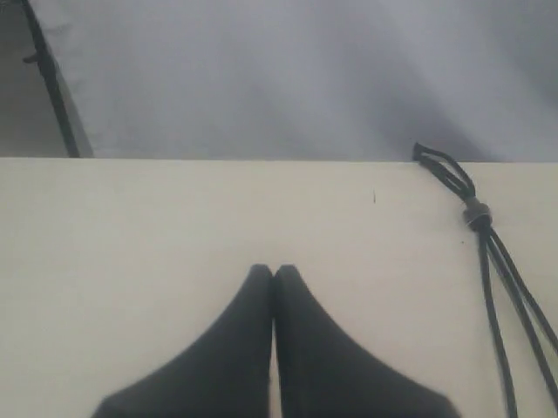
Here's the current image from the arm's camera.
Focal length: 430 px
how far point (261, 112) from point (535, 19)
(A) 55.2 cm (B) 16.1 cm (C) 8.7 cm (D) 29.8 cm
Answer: A
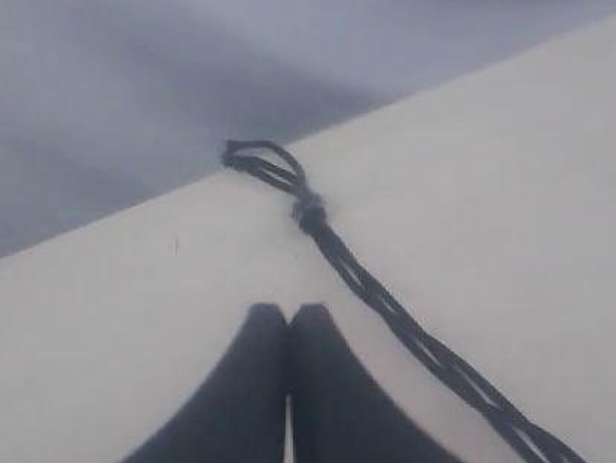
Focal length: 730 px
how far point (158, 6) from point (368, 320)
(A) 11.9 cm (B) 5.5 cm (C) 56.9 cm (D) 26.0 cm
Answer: C
